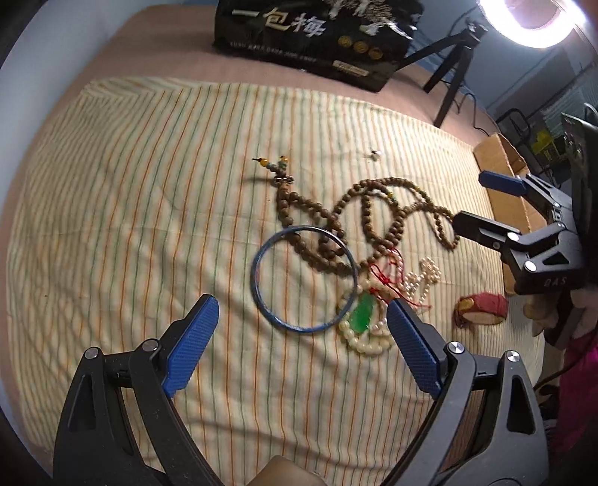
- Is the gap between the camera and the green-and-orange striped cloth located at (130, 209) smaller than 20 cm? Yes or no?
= yes
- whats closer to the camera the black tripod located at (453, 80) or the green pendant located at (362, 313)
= green pendant
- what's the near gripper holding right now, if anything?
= nothing
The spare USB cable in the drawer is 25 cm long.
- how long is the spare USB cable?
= The spare USB cable is 25 cm long.
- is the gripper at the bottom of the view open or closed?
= open
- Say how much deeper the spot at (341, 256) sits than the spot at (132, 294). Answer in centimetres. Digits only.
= 4.7
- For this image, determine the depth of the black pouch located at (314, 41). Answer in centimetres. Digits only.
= 20.1
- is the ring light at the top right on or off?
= The ring light is on.
